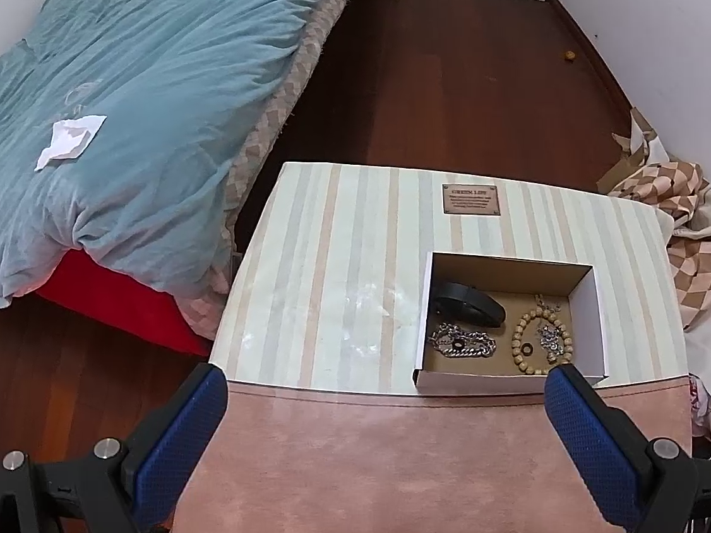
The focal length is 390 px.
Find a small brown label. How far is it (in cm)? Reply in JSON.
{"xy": [463, 199], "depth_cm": 50.2}
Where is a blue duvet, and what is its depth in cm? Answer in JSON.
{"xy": [172, 36], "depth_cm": 58.5}
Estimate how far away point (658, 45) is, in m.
0.94
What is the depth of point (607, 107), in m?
1.32
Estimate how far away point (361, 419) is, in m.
0.36
